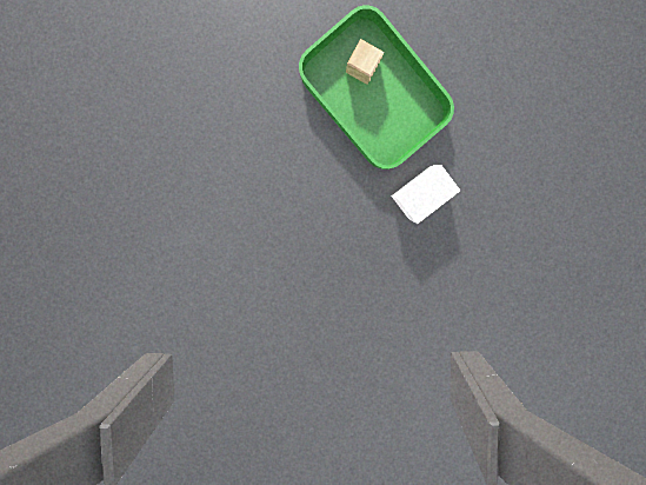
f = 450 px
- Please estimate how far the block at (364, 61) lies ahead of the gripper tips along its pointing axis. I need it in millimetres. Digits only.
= 240
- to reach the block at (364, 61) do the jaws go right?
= yes
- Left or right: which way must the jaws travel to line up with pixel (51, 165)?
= left
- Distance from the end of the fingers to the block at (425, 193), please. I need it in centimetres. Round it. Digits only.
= 25
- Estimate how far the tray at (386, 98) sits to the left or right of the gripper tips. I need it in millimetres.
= 46 right
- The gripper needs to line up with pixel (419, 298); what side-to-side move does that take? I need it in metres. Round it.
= 0.08 right
